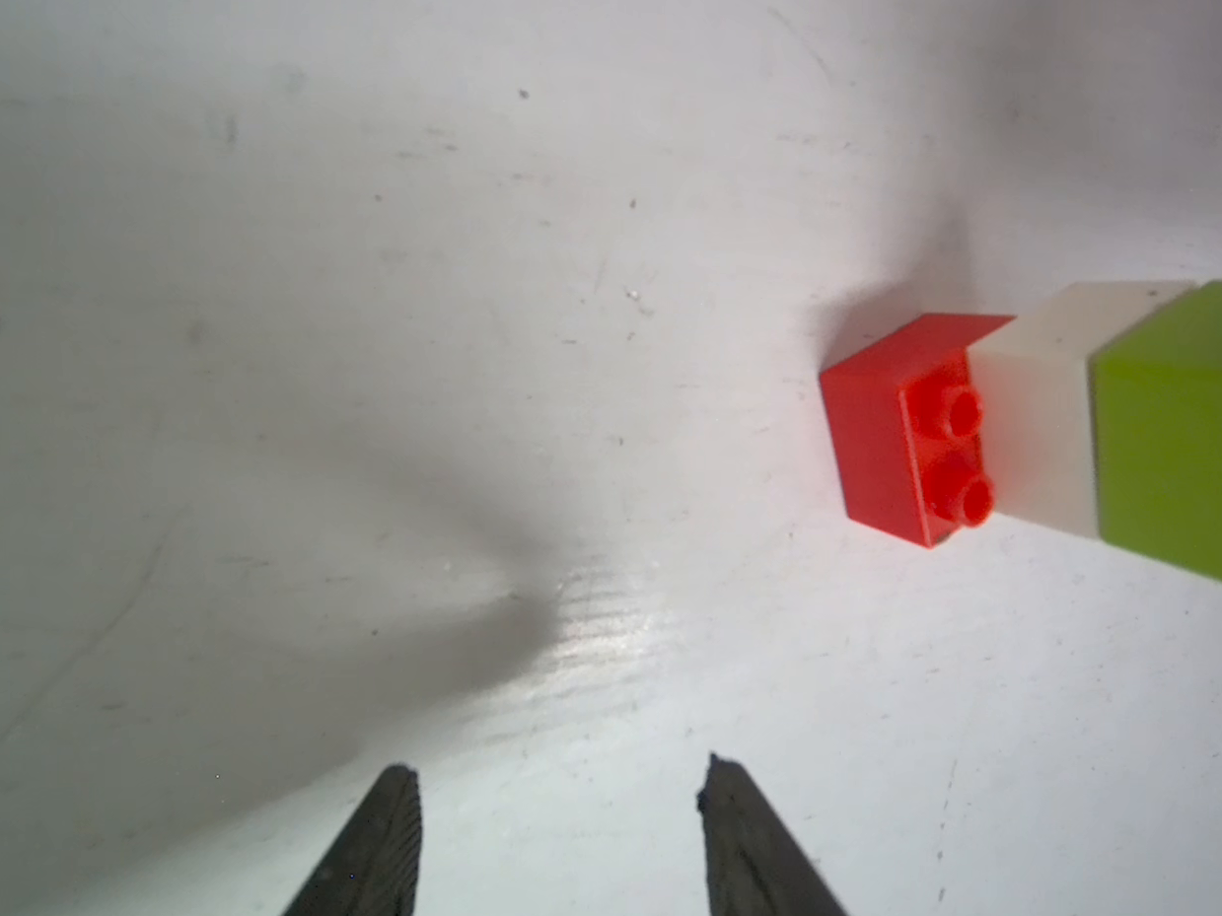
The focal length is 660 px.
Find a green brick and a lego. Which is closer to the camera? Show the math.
Green brick: at (1180, 380), depth ≈ 8.7 cm
Lego: at (903, 400), depth ≈ 11.0 cm
Depths: 8.7 < 11.0
Closer: green brick
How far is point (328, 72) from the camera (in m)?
0.087
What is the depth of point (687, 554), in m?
0.121
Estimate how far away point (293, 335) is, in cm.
9.1
